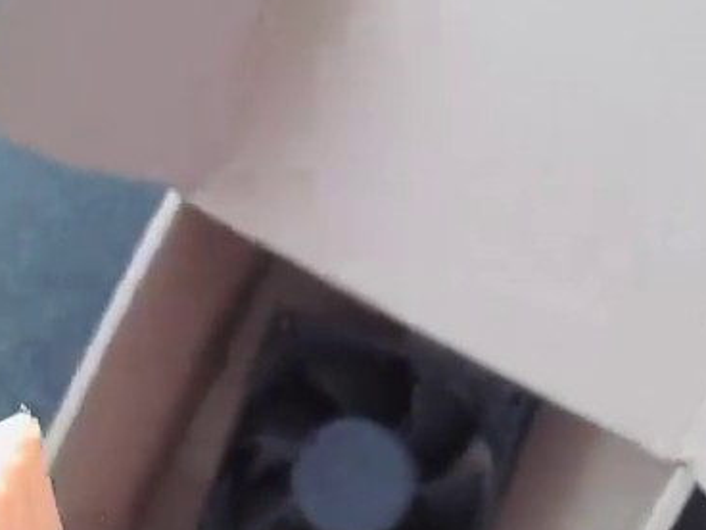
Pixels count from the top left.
Distance from camera: which is greater, point (60,240) or point (334,337)?
A) point (334,337)
B) point (60,240)
B) point (60,240)
In this picture, how far from the camera is point (288,45)?
A) 8.9 cm
B) 16.1 cm
C) 29.2 cm
C) 29.2 cm
Now determine: point (442,323) or point (273,421), which is farther from the camera?
A) point (442,323)
B) point (273,421)
B) point (273,421)
